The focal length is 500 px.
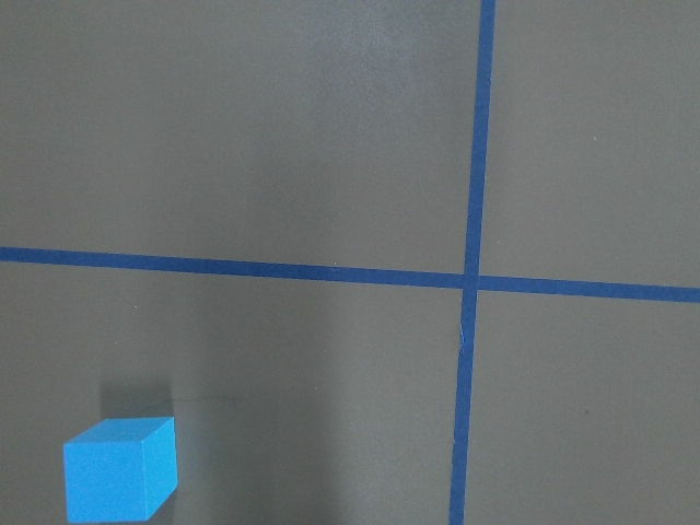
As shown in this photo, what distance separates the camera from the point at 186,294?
0.354 metres

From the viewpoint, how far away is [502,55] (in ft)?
1.153

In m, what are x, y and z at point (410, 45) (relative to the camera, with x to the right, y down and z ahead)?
(0.042, -0.151, 0.353)

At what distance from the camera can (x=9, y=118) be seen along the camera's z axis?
14.07 inches

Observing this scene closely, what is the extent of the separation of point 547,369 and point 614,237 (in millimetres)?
102

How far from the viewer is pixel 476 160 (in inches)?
13.80

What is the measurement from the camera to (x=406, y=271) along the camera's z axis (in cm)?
35.1

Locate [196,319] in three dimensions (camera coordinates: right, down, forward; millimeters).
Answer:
(-108, 42, 353)

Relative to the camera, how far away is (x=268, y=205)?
0.354 metres

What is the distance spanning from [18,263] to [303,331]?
0.682 feet

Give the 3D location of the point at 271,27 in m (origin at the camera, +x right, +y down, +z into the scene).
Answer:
(-0.055, -0.164, 0.355)

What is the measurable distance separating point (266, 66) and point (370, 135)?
0.088m

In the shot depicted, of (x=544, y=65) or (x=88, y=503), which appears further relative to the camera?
(x=544, y=65)

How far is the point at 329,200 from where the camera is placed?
353mm

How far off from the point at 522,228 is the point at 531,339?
0.078 m

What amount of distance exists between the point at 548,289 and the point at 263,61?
0.837 ft

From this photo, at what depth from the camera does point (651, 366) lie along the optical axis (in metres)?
0.348

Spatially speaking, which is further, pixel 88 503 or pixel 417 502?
pixel 417 502

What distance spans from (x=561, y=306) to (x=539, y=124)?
0.128 meters

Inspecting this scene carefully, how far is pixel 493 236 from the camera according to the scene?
0.350 metres
